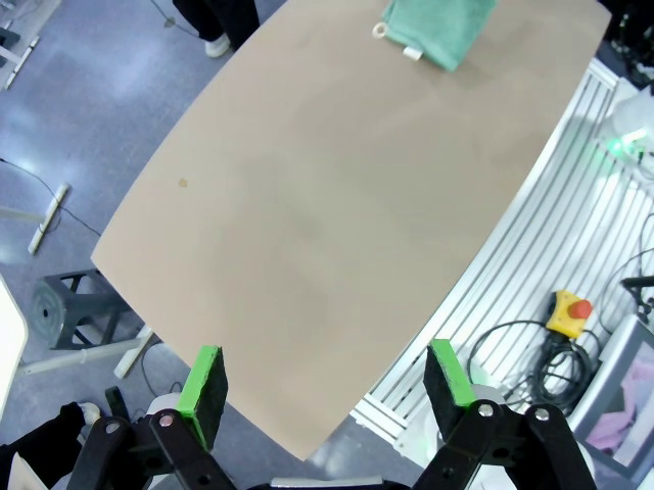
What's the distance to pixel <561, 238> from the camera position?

67.9 cm.

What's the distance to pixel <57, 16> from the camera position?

197.3 cm.

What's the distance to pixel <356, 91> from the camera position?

62.5 cm.

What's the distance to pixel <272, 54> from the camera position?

65.7 cm.

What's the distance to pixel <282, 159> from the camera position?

63.5 cm.

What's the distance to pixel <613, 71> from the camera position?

136.0 cm.

